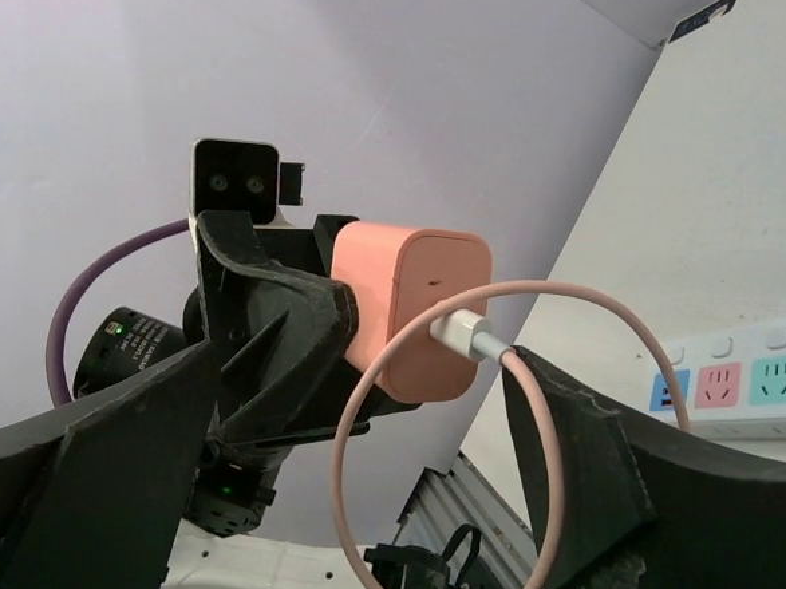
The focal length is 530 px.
**Tell me whether the pink adapter is left or right of the end effector.**
right

